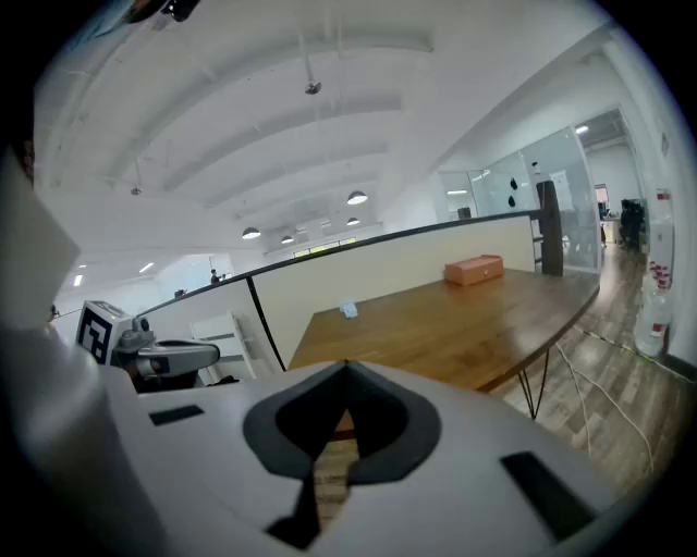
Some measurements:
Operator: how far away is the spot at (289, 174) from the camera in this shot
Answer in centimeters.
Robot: 354.3 cm.
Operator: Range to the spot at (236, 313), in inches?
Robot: 30.8 in.
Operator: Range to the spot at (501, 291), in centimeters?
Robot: 46.2 cm.
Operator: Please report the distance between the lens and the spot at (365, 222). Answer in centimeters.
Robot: 599.6 cm.
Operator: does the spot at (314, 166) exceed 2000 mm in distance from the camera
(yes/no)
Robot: Yes.
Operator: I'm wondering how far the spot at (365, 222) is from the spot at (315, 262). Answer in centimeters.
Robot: 568.2 cm.
